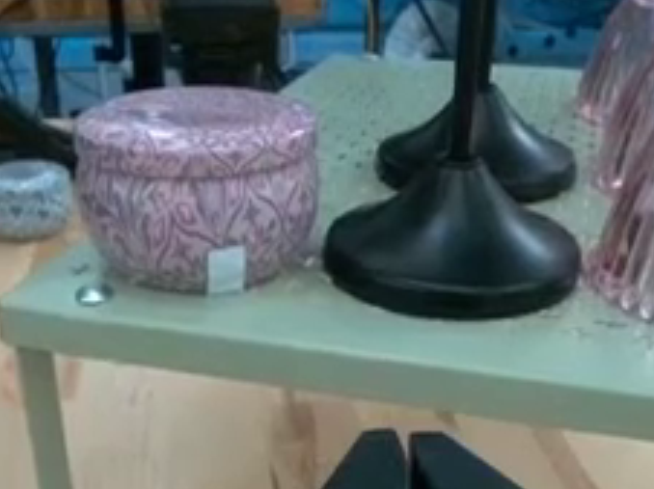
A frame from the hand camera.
Relative to the camera, the stand seen at (444, 253) sits at a depth of 22.9 cm.
The width of the round lavender holder seen at (201, 169) is 5.8 cm.
